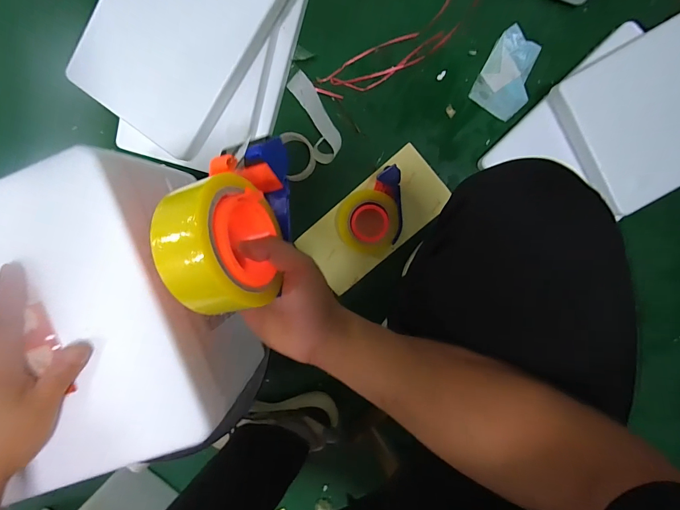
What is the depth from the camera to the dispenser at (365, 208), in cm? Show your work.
Edges: (381, 170), (381, 257)
Actual size across the view ≈ 17.2 cm
Size in the image = 257 - 170 = 87 px
Focal length ≈ 350 px
Depth = focal length * actual size / size in the image = 350 * 17.2 / 87 = 69.2 cm
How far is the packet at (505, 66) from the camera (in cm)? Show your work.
Edges: (530, 40), (490, 114)
Actual size across the view ≈ 16.0 cm
Size in the image = sqrt((530 - 490)^2 + (114 - 40)^2) = 84 px
Depth = focal length * actual size / size in the image = 350 * 16.0 / 84 = 66.7 cm
